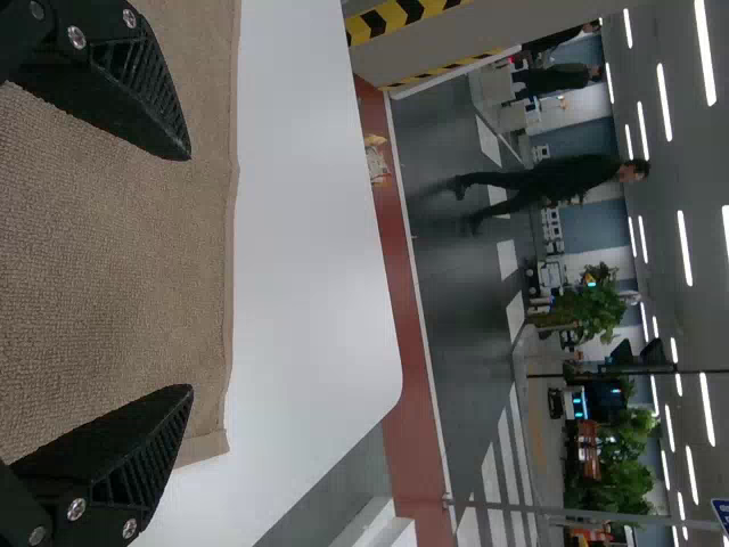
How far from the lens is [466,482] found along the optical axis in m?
3.614

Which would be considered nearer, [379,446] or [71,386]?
[71,386]

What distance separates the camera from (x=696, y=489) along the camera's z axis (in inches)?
326.73

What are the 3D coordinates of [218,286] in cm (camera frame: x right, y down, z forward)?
(-10.4, 1.1, 30.8)

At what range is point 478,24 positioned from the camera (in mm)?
2261

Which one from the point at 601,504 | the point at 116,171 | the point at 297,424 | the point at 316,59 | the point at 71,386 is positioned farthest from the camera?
the point at 601,504

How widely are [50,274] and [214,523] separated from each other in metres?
0.184

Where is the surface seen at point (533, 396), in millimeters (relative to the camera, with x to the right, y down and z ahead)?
(2627, 2012, 7169)

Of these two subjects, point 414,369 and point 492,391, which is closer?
point 414,369

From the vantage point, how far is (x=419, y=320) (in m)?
3.154

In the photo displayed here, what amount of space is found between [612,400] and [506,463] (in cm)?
643.1

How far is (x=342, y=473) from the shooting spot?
1950 mm

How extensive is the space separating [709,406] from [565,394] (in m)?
2.298

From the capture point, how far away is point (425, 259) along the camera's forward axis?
343.0 cm

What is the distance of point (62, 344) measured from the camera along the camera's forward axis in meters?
0.213

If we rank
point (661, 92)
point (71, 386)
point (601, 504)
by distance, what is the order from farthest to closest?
point (601, 504), point (661, 92), point (71, 386)

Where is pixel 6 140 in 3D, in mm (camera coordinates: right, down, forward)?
(-166, -60, 204)

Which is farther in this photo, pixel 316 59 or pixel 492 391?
pixel 492 391

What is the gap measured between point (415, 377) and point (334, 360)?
8.483 feet

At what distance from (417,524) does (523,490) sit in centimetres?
373.3

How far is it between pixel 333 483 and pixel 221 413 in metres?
1.771

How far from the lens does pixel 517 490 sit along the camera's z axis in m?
5.403

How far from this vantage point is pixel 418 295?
3.183 meters
